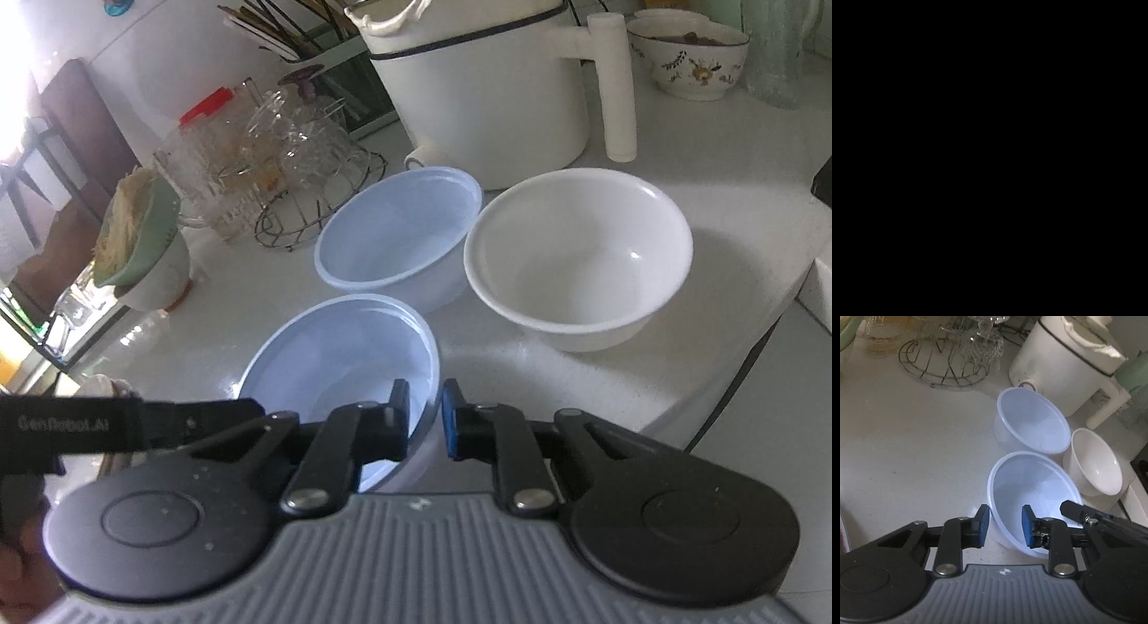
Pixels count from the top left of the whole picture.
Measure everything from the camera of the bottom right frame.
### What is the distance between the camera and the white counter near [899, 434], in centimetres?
~22.1 cm.

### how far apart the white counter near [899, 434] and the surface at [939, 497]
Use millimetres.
~93 mm.

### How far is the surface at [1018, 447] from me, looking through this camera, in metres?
~0.248 m.

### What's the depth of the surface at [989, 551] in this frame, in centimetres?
~19.9 cm.

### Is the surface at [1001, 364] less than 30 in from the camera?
Yes.

